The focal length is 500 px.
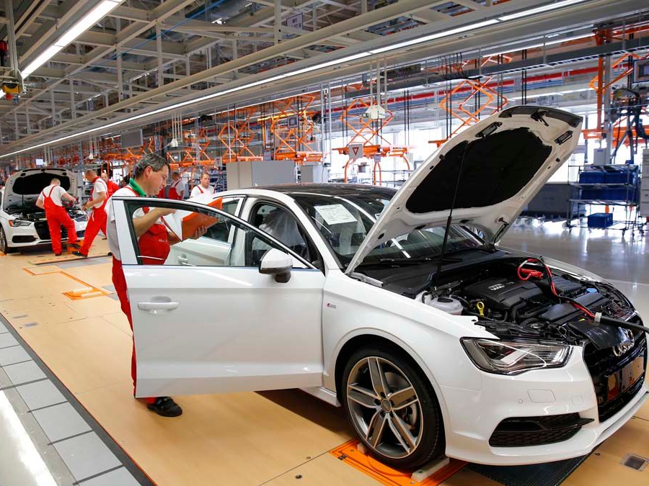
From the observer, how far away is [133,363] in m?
3.23

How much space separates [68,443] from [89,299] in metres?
3.63

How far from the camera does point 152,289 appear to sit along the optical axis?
2.69 m

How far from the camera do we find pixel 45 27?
6.60 m

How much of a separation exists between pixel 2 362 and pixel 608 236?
35.6 ft

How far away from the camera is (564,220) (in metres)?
13.1

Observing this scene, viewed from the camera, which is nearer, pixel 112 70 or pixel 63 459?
pixel 63 459

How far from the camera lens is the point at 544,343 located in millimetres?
2203

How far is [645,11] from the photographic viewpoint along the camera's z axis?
867cm

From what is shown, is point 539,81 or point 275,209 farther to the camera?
point 539,81

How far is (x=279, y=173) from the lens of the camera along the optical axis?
39.7 feet

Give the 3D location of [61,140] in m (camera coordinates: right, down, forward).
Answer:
(-9.36, -3.67, 17.74)

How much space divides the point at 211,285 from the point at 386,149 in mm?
10629

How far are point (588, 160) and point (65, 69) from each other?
17977 millimetres

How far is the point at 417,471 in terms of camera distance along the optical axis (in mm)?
2416

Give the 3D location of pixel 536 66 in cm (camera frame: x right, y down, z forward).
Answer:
(423, -352, 988)

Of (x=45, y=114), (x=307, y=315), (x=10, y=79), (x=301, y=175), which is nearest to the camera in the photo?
(x=307, y=315)

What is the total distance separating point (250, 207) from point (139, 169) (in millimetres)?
751

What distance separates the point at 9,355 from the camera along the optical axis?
4.28 meters

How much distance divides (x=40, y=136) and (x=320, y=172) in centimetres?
994

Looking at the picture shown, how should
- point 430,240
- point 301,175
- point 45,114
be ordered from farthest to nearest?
point 45,114 → point 301,175 → point 430,240

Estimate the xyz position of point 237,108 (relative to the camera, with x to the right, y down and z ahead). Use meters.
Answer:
(-2.74, -4.26, 15.70)

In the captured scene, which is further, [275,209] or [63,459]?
[275,209]
